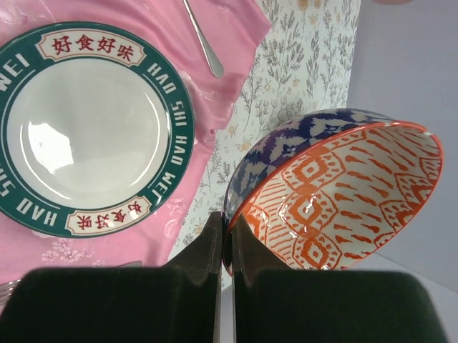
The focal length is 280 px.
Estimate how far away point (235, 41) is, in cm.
34.7
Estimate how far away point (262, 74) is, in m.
0.405
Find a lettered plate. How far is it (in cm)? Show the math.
Position in the image: (97, 123)
Endpoints: (96, 23), (96, 235)
Size in pixels = 235 − 23 = 212 px
Actual size ≈ 19.6 cm
Depth = focal length × actual size ÷ size in pixels = 280 × 19.6 ÷ 212 = 25.9 cm
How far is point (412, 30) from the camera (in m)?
0.481
